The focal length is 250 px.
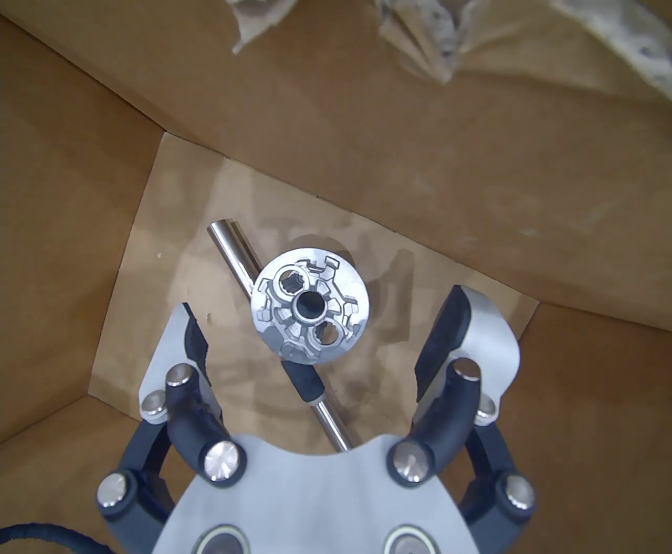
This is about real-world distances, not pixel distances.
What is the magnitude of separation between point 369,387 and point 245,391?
0.303ft

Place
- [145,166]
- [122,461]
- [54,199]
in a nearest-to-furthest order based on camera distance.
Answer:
[122,461], [54,199], [145,166]

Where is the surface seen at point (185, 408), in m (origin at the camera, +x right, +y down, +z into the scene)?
(-0.040, 0.036, 0.070)

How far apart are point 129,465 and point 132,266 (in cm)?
15.9

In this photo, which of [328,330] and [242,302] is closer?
[328,330]

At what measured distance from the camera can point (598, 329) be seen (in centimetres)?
12.7

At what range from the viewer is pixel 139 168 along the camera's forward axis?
0.543 ft

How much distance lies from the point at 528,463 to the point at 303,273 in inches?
6.35

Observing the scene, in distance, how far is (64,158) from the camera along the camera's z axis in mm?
119

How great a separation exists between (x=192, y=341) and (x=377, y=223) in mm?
130

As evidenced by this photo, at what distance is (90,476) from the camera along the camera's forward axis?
0.491 ft

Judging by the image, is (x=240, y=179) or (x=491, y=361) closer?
(x=491, y=361)

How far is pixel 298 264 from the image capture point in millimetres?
124

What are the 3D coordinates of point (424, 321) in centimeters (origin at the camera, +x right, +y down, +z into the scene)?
(6.7, 3.1, 18.0)

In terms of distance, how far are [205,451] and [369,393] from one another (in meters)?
0.147

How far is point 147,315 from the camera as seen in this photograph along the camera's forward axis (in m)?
0.189

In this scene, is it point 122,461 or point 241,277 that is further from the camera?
point 241,277

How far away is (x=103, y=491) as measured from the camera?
61mm

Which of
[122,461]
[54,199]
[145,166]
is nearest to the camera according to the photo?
[122,461]

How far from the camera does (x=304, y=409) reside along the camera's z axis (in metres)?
0.192

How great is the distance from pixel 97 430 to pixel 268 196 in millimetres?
211

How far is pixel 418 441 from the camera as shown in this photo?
0.203ft

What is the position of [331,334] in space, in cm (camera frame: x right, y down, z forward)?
(0.1, 2.9, 13.0)
